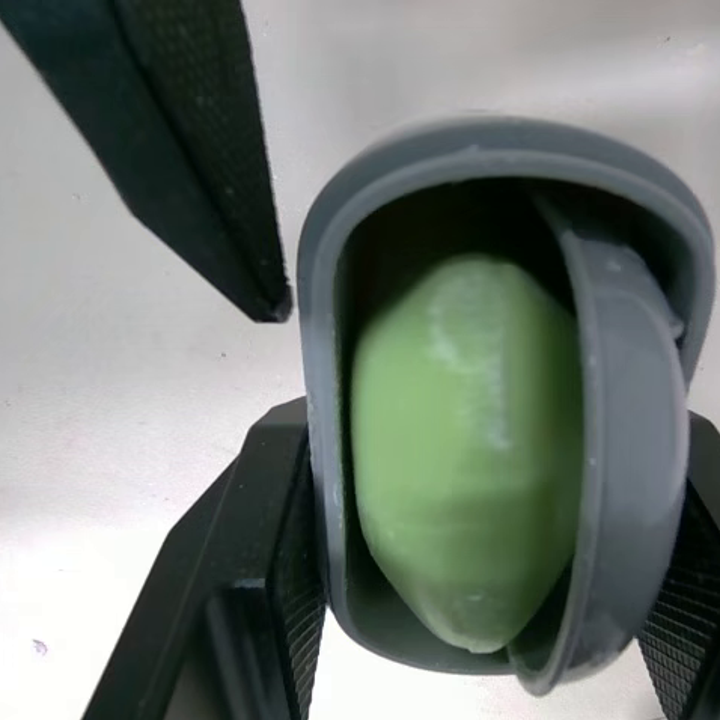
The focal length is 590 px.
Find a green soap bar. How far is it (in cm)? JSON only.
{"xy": [469, 443], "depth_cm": 5.5}
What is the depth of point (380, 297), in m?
0.062
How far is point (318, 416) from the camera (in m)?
0.063
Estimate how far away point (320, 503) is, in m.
0.066
